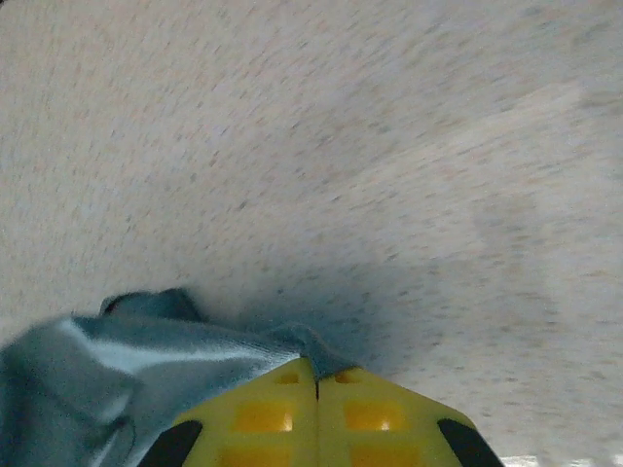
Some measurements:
> Distance, the spot at x=554, y=404 to the spot at x=50, y=172? Measure in centimeters. Reply in plain English.
The 3D distance between the spot at x=554, y=404 and the spot at x=50, y=172 comes to 40.8 cm.
> Which is at a greater distance from the camera, the spot at x=544, y=406 or the spot at x=93, y=204? Reply in plain English.
Depth comparison of the spot at x=544, y=406 and the spot at x=93, y=204: the farther is the spot at x=93, y=204.
> Looking at this photo, is the spot at x=595, y=432 or the spot at x=50, y=172 farther from where the picture was taken? Reply in plain English.
Ranking the spot at x=595, y=432 and the spot at x=50, y=172 by depth, the farther comes out as the spot at x=50, y=172.
> distance from camera to the spot at x=554, y=404? Measure in centimeters. Reply in plain English.
In this image, the depth of the spot at x=554, y=404 is roughly 17.6 cm.
> For this image, determine the depth of the spot at x=434, y=163. Measure in centimeters. Reply in plain English.
The estimated depth of the spot at x=434, y=163 from the camera is 19.6 cm.
> If you stretched a string from the spot at x=423, y=33 straight to the spot at x=595, y=432, how long would it be? Measure in centimeters. Reply in plain English.
The spot at x=595, y=432 lies at a distance from the spot at x=423, y=33 of about 20.7 cm.
> Distance from the spot at x=93, y=204 to the spot at x=434, y=163? Measure in centimeters. Reply in plain English.
The direct distance between the spot at x=434, y=163 and the spot at x=93, y=204 works out to 27.1 cm.
